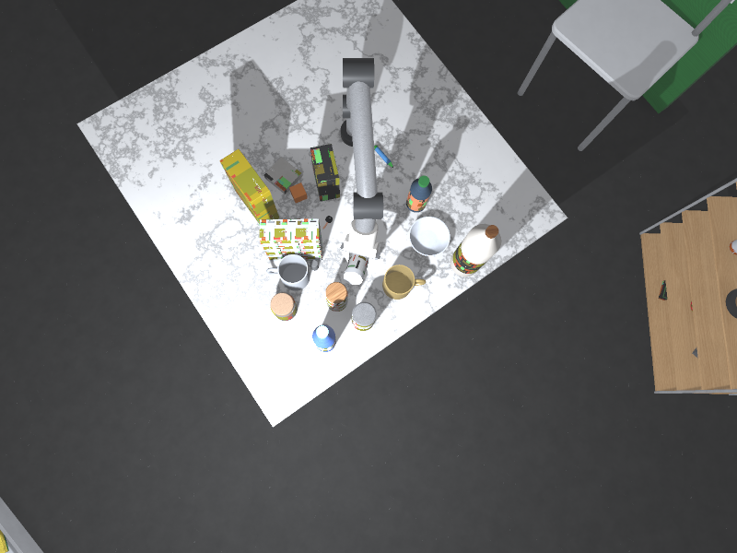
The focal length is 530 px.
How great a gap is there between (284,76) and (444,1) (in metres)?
1.30

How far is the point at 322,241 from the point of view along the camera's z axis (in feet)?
5.23

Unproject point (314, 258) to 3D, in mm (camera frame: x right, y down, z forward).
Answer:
(-157, -52, 1559)

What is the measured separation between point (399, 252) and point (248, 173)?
0.49 metres

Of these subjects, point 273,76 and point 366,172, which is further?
point 273,76

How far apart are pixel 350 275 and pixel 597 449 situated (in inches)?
55.17

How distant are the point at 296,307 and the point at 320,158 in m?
0.42

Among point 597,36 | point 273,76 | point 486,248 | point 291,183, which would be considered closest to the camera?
point 486,248

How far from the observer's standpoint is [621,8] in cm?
208.3

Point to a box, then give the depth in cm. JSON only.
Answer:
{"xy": [291, 238], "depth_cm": 137.6}

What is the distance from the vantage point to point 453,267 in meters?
1.57

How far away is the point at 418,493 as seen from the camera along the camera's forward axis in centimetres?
208.9

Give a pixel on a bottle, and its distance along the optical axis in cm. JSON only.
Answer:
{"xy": [419, 194], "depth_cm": 150.1}

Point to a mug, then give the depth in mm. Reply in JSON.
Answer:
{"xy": [292, 272], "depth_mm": 1565}

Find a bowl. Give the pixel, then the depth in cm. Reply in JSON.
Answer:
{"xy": [429, 236], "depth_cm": 160.7}

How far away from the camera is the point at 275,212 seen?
60.85 inches

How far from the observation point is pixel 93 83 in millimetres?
2419

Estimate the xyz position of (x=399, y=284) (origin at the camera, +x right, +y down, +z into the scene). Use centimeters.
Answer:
(9.1, 2.3, 157.0)

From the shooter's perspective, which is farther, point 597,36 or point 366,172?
point 597,36

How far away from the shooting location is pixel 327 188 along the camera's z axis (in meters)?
1.53

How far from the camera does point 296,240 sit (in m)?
1.38
